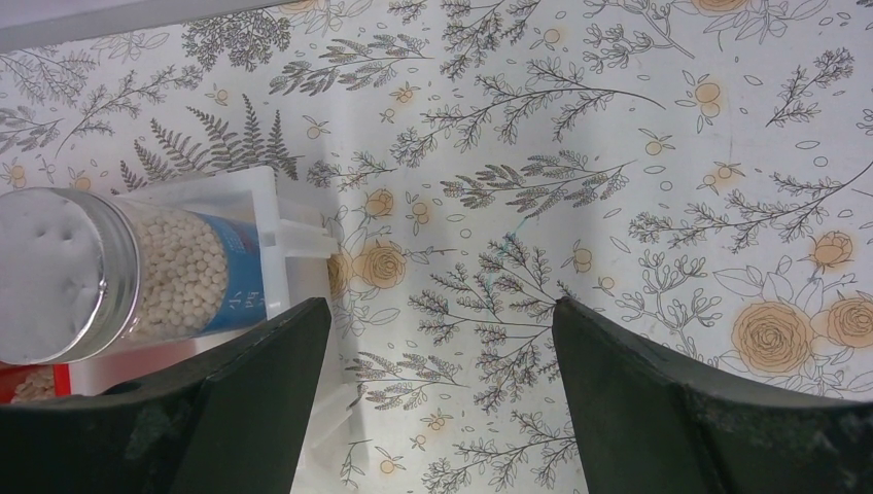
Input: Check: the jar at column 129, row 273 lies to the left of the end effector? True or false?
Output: True
